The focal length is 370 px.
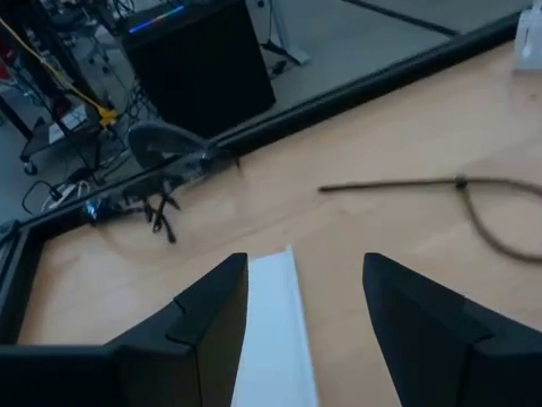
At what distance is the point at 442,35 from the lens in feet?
6.611

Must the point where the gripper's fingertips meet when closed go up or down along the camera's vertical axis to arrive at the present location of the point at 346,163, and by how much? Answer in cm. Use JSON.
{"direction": "up", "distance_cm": 5.2}

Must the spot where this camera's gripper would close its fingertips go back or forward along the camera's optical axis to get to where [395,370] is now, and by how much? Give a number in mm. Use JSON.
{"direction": "back", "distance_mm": 25}

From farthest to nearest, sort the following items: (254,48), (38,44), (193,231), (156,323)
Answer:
(38,44), (254,48), (193,231), (156,323)

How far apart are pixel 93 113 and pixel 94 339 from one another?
7.539 ft

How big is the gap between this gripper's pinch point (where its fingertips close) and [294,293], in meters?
0.111

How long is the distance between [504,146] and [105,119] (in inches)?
93.09

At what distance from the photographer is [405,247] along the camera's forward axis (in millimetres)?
218

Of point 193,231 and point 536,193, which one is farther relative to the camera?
point 193,231

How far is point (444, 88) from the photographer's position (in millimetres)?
331

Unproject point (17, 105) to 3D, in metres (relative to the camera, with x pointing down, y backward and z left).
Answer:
(-0.684, -2.563, 1.774)

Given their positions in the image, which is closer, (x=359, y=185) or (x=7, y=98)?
(x=359, y=185)

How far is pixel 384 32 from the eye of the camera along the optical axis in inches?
88.54

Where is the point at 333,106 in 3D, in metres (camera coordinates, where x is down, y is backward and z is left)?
(-0.091, -0.344, -0.059)

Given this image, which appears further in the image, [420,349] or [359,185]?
[359,185]

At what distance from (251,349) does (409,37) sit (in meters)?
2.321

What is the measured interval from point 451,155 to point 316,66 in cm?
205.4

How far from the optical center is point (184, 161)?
1.033 ft

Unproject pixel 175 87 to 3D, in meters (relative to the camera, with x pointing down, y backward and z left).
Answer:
(-0.553, -1.754, 0.455)

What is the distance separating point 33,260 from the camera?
29.4 cm

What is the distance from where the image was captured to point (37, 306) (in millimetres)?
264

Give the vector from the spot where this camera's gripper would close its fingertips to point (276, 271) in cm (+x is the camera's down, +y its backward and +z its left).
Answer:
(2.3, -12.1, 0.8)

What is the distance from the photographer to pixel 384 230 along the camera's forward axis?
9.15 inches

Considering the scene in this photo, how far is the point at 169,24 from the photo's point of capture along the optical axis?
1.612 m

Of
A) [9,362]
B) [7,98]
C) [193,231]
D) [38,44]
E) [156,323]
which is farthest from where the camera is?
[7,98]

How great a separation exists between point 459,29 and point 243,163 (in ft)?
7.226

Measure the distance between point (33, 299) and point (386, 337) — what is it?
278mm
